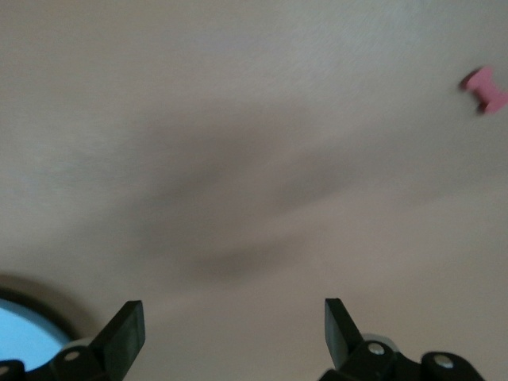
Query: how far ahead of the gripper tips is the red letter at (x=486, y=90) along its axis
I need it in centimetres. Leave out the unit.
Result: 7.3
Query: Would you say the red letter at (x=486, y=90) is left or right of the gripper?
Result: right
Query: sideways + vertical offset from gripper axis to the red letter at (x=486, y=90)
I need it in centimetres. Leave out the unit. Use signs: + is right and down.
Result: [18.1, -12.6]
